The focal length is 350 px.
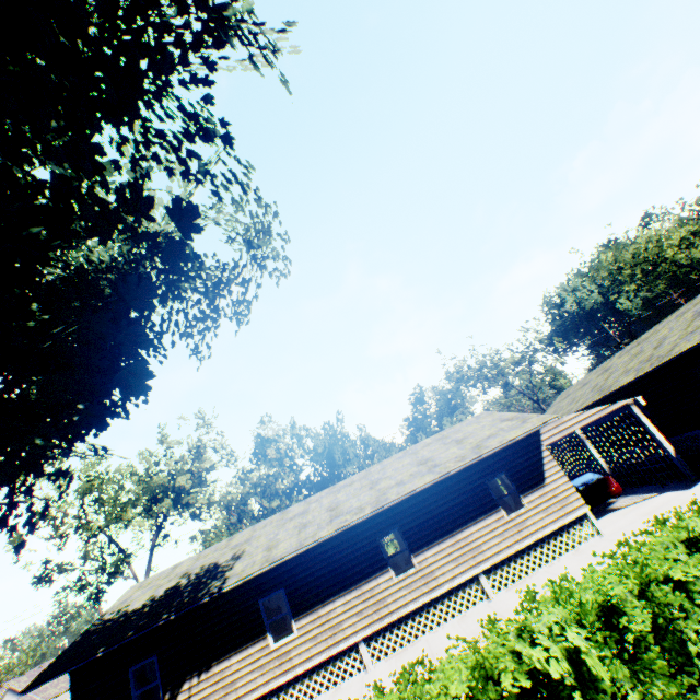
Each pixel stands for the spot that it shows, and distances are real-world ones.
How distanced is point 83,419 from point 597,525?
674 inches

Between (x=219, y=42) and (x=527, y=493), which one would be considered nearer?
(x=219, y=42)

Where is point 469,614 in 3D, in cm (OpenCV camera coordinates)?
(433, 955, 1265)

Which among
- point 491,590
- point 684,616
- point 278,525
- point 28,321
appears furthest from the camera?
point 278,525

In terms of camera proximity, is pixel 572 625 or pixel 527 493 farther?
pixel 527 493

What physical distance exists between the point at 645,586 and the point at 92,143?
35.3 ft

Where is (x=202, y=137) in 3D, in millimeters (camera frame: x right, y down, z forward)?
(-2771, -4008, 6594)

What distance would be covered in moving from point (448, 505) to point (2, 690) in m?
75.5

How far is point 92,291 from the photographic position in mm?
6367

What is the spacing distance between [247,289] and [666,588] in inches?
513

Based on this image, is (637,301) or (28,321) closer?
(28,321)

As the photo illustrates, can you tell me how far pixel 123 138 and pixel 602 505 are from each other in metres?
23.1

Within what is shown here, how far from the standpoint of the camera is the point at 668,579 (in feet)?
14.8

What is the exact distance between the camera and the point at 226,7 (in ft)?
16.8

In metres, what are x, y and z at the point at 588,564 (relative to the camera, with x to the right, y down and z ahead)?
(3.58, 3.22, 5.25)

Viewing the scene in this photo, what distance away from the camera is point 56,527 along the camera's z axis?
81.9ft

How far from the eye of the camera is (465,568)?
13.3 meters

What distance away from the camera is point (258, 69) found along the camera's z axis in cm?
556

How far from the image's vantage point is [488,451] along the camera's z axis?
45.4 feet

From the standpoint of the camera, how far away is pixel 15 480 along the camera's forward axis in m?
7.58

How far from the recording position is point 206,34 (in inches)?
230

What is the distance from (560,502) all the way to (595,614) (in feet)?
37.2

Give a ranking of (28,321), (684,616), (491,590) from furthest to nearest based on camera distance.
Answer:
(491,590) → (28,321) → (684,616)
